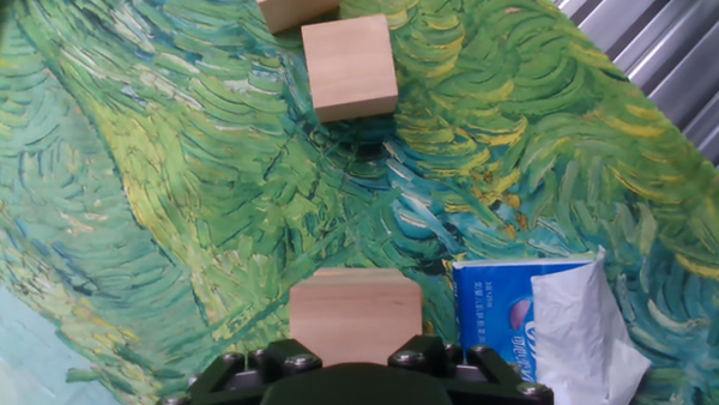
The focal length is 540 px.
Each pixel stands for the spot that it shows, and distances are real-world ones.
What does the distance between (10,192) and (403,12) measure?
1.115 ft

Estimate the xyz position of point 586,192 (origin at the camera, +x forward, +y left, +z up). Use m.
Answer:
(0.427, -0.179, 0.008)

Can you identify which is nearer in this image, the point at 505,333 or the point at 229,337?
the point at 505,333

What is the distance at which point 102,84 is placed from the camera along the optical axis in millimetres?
431

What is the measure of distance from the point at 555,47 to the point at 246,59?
249 millimetres

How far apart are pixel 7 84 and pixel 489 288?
1.319 feet

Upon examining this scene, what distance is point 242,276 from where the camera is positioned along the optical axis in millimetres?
422

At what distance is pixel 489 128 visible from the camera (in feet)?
1.414

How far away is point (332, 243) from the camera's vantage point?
424 millimetres

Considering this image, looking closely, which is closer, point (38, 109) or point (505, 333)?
point (505, 333)

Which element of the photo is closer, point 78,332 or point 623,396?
point 623,396

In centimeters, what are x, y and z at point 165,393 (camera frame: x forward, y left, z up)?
(41.6, 14.7, -14.5)

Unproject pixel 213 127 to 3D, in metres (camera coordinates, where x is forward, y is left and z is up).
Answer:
(0.429, 0.115, 0.059)

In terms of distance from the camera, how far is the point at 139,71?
0.432 meters

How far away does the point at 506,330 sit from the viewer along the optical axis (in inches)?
14.73

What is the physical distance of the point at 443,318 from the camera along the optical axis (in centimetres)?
41.9

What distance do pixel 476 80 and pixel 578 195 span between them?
12.2cm

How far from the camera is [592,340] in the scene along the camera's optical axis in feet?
1.222

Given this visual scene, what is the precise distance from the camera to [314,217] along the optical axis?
0.425m

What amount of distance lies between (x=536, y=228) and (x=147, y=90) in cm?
32.5

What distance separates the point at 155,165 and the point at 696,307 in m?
0.436
